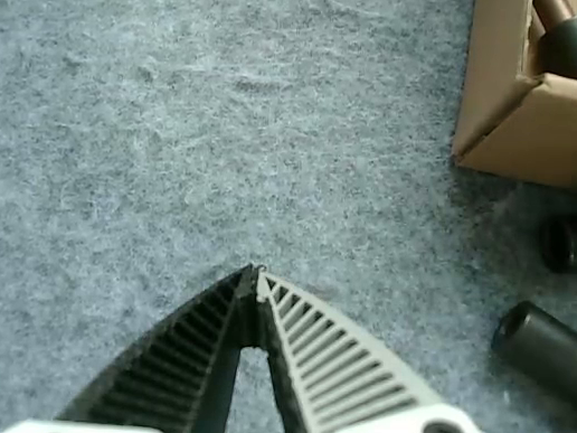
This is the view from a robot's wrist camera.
Prompt: From where this photo was taken, how far away is point column 272, row 150?
[1] 168 mm
[2] 248 mm
Response: 1

Prompt: What depth would a depth sensor at the camera report for point column 291, row 83?
[1] 797 mm
[2] 174 mm
[3] 81 mm
[4] 373 mm
Response: 2

Prompt: From where the camera is, is point column 251, row 336 the more distant one compared to point column 353, row 87?
[1] Yes
[2] No
Response: 2

Prompt: Depth of point column 414, row 229 from the viewer?
[1] 592 mm
[2] 161 mm
[3] 309 mm
Response: 2

Prompt: How far into the scene is point column 75, row 353, counting from the camera?
[1] 267 mm
[2] 86 mm
[3] 151 mm
Response: 3

Prompt: Can you tell how far point column 469, row 370 is from the camera?
[1] 299 mm
[2] 151 mm
Response: 2

